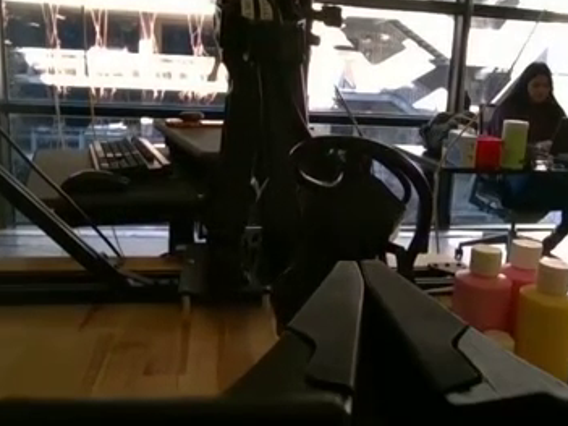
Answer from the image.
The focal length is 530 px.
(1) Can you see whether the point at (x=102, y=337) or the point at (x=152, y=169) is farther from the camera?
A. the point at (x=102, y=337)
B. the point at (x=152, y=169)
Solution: B
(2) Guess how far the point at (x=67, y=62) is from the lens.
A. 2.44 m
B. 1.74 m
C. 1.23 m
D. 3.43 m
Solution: D
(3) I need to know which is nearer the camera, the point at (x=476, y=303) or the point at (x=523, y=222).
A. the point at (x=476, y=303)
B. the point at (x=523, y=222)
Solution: A
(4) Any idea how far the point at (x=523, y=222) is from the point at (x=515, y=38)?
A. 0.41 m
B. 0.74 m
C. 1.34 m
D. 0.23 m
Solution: C
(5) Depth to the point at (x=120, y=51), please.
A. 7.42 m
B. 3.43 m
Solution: B
